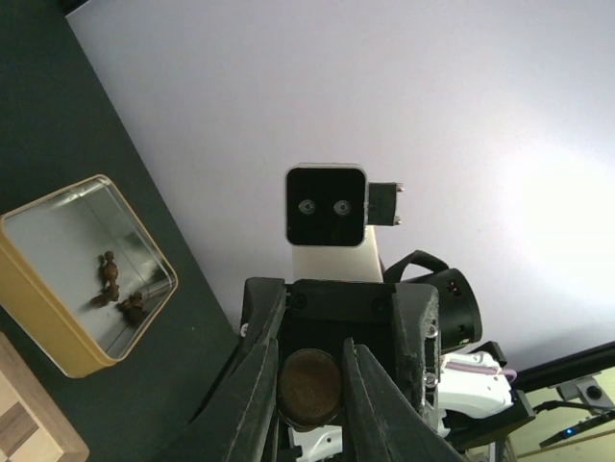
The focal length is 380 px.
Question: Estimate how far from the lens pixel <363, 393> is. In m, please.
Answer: Around 0.066 m.

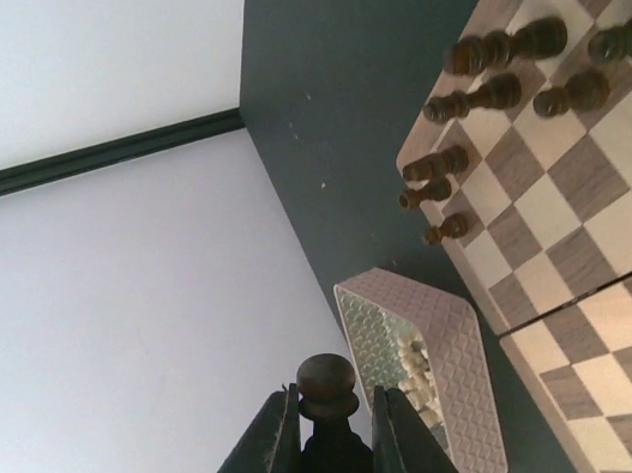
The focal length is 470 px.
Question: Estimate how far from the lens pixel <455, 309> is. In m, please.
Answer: Around 0.361 m.

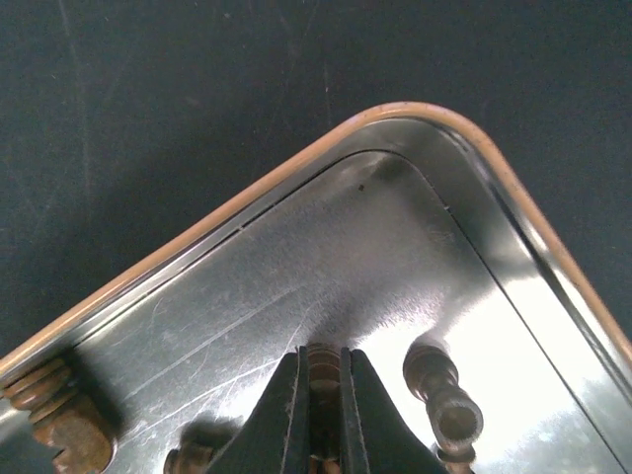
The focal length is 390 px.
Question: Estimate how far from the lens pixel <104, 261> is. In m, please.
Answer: Around 0.132 m.

